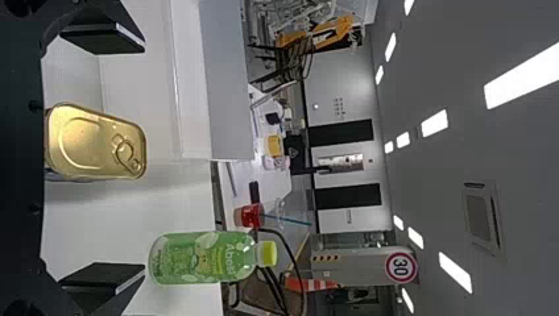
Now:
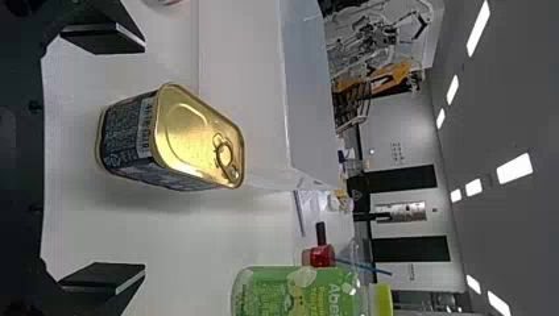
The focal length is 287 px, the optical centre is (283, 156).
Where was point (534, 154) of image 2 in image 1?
[450, 111]
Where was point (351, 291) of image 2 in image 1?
[244, 248]
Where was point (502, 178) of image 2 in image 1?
[425, 132]
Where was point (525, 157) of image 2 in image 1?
[443, 113]
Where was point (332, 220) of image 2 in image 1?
[267, 178]
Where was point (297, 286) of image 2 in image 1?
[201, 248]
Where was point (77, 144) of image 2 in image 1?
out of view
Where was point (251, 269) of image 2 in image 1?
[166, 236]
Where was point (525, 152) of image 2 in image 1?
[444, 108]
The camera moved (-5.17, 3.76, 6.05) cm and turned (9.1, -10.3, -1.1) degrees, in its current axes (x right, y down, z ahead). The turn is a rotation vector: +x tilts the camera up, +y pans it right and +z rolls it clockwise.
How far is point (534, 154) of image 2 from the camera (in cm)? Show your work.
In image 1: (450, 111)
Lens distortion: small
Corrected for the turn = (450, 111) rotated by (-9.1, 10.3, 1.1) degrees = (526, 158)
Disparity in x = 526 - 534 = -8 px, too small to triangulate
Estimated depth ~ 350.7 cm
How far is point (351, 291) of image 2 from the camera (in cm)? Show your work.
In image 1: (244, 248)
Lens distortion: small
Corrected for the turn = (244, 248) rotated by (-9.1, 10.3, 1.1) degrees = (293, 300)
Disparity in x = 293 - 351 = -58 px
Pixels from centre = 293 - 283 = 10 px
Depth = (focal length * move right - pixels from centre * move ahead) / disparity = (287 * (-5.17) - 10 * 6.05) / (-58) = (-1483.79 - 60.5) / (-58) = -1544.29 / (-58) = 26.6 cm
